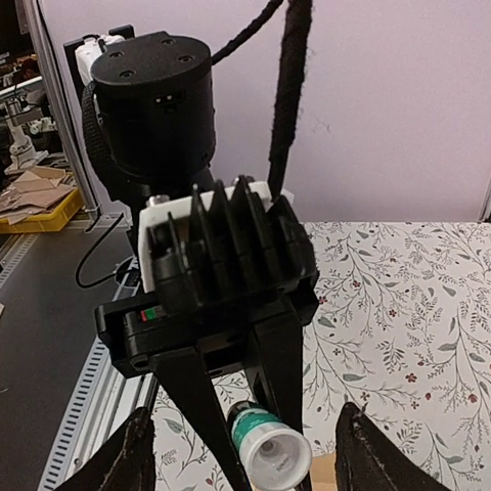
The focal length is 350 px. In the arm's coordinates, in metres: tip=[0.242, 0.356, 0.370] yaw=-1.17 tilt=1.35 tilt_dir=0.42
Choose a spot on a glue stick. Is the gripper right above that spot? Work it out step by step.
Glue stick: pixel (273, 452)
Where the gripper would land: (245, 428)
Error right in the picture ≈ 0.009 m
Error up in the picture ≈ -0.008 m
Picture right, in the arm's axes = (cos(yaw), sin(yaw)) = (cos(-1.17), sin(-1.17)) = (0.390, -0.921)
Picture up, in the arm's axes = (-sin(yaw), cos(yaw)) = (0.921, 0.390)
Move = error right × picture right + error up × picture up = 0.009 × (0.390, -0.921) + (-0.008) × (0.921, 0.390) = (-0.004, -0.011) m
Goal = tip + move = (0.242, 0.356) + (-0.004, -0.011) = (0.238, 0.345) m
Length of the move = √((-0.004)² + (-0.011)²) = 0.012 m
Lined up (within 0.02 m)? 0.012 < 0.02, so yes
